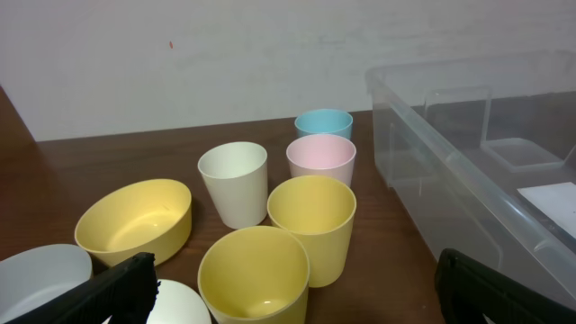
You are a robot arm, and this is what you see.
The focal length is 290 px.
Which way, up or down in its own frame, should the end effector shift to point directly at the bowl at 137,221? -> down
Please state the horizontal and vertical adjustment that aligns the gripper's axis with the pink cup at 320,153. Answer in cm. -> right 3.7 cm, down 7.4 cm
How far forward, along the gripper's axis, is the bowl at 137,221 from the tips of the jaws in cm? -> 22.7 cm
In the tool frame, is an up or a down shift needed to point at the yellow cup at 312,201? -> down
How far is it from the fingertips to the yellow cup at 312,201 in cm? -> 19.9 cm
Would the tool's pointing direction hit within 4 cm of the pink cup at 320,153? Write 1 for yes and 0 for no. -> 0
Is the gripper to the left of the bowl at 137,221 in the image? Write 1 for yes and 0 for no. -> 0
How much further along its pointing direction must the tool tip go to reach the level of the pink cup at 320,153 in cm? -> 25.4 cm
